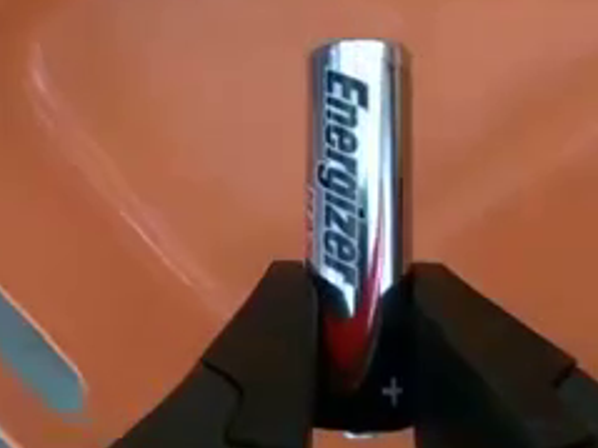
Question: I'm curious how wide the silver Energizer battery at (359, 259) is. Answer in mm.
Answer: 12 mm

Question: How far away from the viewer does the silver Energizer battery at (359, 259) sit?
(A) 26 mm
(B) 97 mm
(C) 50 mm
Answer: B

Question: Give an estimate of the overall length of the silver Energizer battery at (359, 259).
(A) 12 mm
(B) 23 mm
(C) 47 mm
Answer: C

